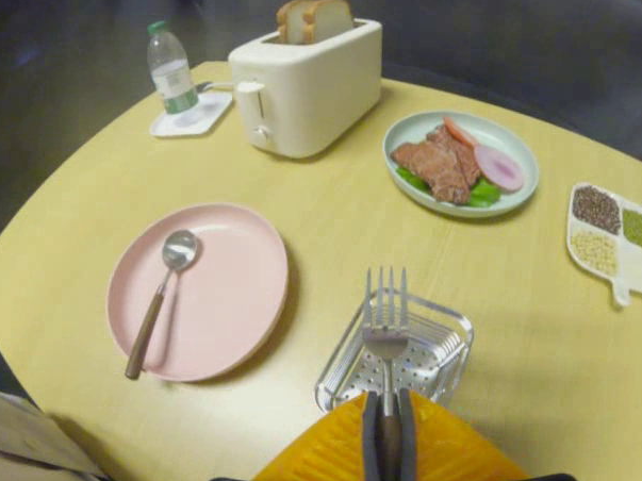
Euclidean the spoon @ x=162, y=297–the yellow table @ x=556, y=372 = 39.5 centimetres.
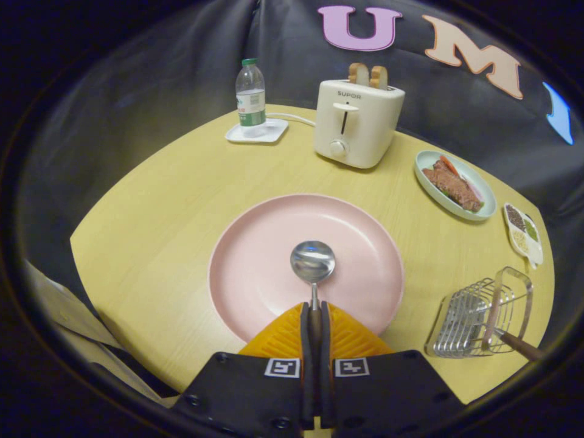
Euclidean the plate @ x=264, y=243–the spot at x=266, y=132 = 33.2 centimetres.
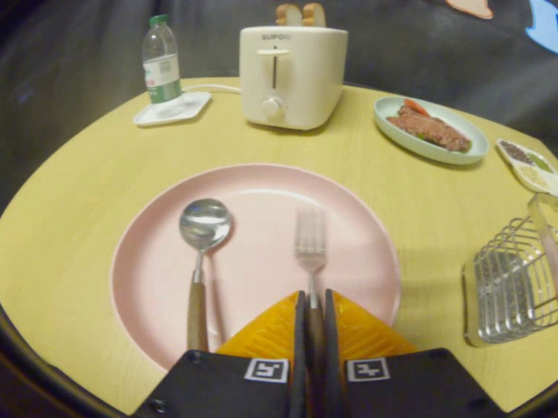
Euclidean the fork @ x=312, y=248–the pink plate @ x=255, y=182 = 9.4 centimetres.
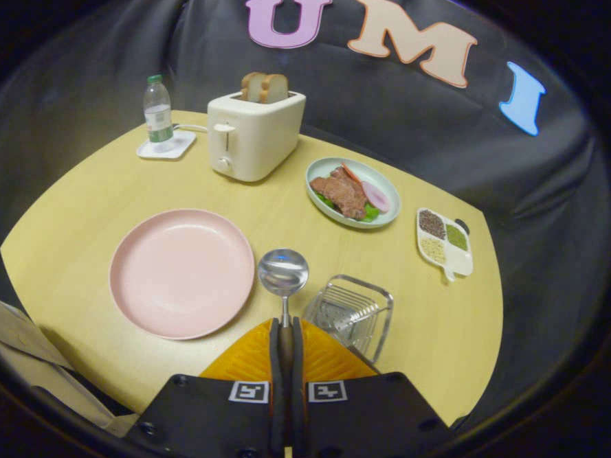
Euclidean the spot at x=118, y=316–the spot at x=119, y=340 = 4.2 centimetres.
